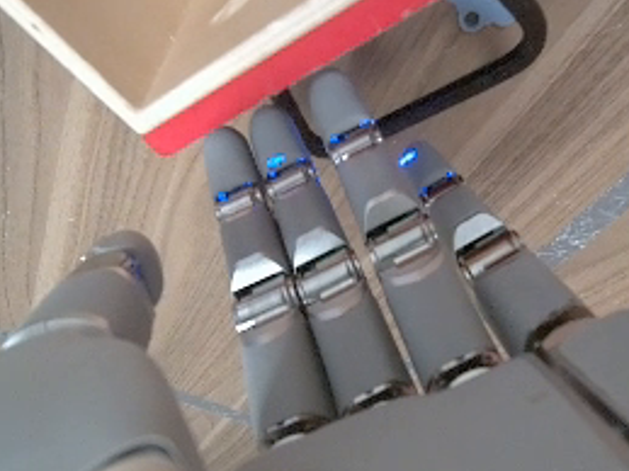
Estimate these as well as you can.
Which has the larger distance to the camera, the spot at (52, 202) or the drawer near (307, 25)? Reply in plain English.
Measured from the camera, the farther of the spot at (52, 202) and the drawer near (307, 25) is the spot at (52, 202).
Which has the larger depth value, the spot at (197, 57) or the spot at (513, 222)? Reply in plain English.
For the spot at (197, 57) versus the spot at (513, 222), the deeper object is the spot at (513, 222).
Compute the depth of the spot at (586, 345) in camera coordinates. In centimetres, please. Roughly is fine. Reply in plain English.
The spot at (586, 345) is at a depth of 7 centimeters.
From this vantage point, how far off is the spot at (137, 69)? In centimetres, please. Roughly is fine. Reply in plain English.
The range from the camera to the spot at (137, 69) is 17 centimeters.
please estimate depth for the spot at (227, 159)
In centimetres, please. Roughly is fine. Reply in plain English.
The photo places the spot at (227, 159) at a depth of 15 centimeters.
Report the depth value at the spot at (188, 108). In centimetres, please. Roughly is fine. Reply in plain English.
From where the picture was taken, the spot at (188, 108) is about 16 centimeters away.
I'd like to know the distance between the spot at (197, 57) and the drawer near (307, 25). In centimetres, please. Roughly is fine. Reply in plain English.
Straight-line distance, the spot at (197, 57) to the drawer near (307, 25): 4 centimeters.
